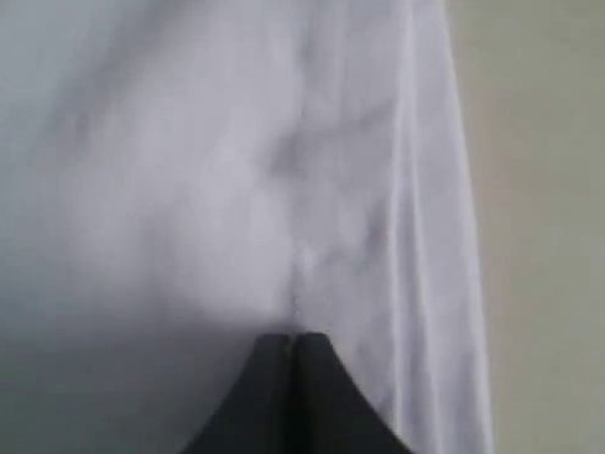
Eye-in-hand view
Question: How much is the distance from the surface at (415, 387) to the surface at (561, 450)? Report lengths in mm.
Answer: roughly 30 mm

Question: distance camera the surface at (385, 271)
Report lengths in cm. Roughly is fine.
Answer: It's roughly 12 cm from the lens.

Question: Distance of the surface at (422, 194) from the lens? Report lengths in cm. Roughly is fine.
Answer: I'd estimate 12 cm.

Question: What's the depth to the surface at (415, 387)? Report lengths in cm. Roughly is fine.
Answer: Close to 12 cm.

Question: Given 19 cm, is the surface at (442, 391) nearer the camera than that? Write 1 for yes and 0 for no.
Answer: 1

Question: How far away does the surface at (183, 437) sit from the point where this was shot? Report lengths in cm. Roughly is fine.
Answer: Approximately 12 cm.

